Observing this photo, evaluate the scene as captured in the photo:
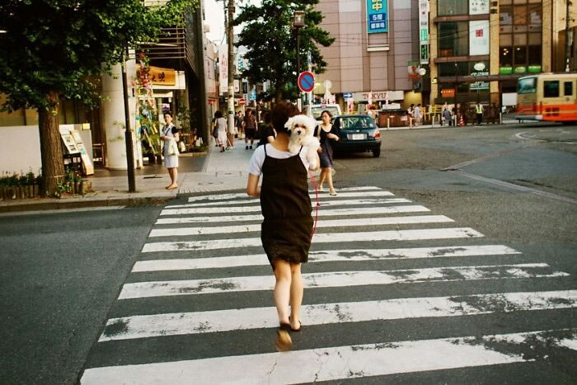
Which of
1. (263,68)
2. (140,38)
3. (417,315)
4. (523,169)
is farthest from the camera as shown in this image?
(263,68)

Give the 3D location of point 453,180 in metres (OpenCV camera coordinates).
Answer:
(4.10, -0.29, 14.13)

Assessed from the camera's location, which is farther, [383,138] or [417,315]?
[383,138]

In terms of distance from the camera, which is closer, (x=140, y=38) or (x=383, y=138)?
(x=140, y=38)

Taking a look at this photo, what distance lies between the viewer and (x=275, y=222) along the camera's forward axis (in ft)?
15.0

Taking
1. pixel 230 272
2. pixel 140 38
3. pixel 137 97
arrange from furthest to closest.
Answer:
1. pixel 137 97
2. pixel 140 38
3. pixel 230 272

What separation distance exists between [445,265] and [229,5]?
86.2 feet

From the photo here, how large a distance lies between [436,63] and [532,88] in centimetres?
2448

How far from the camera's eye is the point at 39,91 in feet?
39.7

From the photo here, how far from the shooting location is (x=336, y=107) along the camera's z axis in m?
26.2

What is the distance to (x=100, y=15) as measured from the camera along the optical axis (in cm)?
1164

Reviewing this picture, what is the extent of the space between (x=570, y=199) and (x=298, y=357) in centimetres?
852

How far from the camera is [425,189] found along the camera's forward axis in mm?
12922

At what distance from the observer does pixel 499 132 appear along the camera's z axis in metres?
32.8

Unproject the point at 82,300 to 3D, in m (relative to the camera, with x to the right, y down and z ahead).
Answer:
(-2.07, 1.09, 5.74)

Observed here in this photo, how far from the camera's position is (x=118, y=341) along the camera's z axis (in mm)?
4621

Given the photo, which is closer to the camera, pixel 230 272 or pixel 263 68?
pixel 230 272

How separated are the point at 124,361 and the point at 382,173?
12992 mm

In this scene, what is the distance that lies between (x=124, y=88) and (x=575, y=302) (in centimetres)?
1047

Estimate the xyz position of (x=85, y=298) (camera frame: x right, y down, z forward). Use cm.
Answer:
(-207, 108, 579)

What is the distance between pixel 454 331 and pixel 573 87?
115 ft

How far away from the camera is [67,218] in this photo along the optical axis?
10742 millimetres

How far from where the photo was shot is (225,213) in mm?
10570
